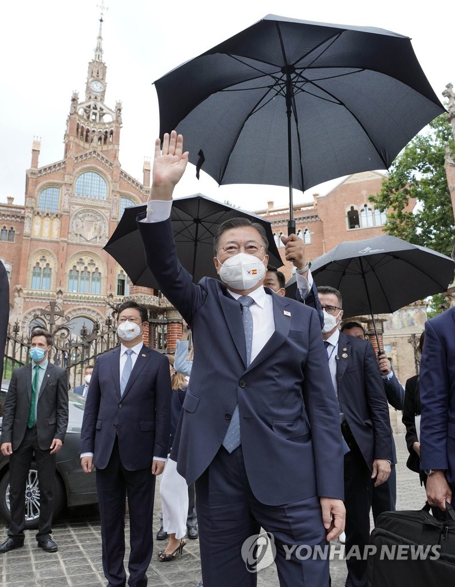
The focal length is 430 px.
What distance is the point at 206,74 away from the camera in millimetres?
3131

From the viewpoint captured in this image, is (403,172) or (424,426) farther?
(403,172)

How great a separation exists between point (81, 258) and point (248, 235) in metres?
45.0

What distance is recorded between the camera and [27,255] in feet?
139

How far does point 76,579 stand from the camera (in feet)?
12.7

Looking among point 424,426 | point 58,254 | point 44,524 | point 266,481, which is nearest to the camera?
point 266,481

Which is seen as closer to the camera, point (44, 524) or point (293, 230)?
point (293, 230)

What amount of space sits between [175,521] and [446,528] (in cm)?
316

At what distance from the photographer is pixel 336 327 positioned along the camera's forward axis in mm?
3584

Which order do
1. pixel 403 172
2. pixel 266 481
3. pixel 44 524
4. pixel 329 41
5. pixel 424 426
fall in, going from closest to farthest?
pixel 266 481 → pixel 424 426 → pixel 329 41 → pixel 44 524 → pixel 403 172

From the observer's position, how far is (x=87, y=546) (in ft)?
15.7

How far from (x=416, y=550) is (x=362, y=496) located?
4.24 ft

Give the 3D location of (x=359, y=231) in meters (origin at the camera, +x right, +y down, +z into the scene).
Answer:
(11.24, -5.26, 37.03)

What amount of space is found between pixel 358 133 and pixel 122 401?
9.87 ft

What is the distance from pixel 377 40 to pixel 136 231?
11.3 feet

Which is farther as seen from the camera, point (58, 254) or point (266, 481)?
point (58, 254)

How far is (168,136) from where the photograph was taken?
205 centimetres

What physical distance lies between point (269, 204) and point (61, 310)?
33672 millimetres

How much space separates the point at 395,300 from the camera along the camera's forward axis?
212 inches

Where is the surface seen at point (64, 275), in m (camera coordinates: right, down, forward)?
(-16.19, -1.79, 43.03)

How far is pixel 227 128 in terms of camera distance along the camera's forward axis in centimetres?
373

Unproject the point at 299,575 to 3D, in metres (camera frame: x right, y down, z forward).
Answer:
(0.28, 1.11, 1.71)

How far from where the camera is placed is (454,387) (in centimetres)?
244
